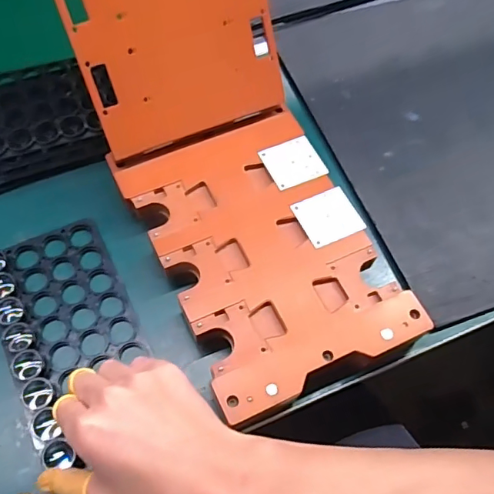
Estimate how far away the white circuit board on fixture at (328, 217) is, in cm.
40.5
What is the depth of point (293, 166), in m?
0.425
